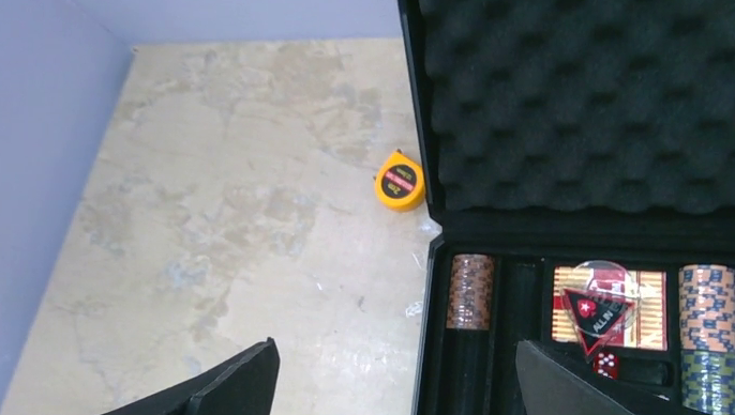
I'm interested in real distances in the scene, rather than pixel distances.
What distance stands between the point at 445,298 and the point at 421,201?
0.122 metres

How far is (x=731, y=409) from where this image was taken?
1.027 feet

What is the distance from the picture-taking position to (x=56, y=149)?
0.705 meters

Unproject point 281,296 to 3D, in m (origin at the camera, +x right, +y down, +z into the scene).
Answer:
(-0.097, 0.103, 0.537)

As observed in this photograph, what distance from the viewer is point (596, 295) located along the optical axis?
0.379 m

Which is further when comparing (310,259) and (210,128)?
(210,128)

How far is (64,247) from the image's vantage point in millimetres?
696

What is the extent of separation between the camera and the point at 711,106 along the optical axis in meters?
0.316

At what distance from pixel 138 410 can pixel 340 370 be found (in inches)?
16.54

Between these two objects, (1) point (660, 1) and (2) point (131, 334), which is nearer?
(1) point (660, 1)

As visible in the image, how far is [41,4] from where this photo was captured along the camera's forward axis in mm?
680

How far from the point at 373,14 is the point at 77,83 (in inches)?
18.31

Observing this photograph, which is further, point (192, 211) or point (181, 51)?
point (181, 51)

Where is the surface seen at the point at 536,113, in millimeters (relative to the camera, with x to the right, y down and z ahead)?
(134, -74, 363)

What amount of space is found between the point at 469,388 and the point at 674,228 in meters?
0.224

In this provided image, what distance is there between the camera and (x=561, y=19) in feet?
1.054

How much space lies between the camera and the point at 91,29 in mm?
742

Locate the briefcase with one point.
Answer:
(628,88)
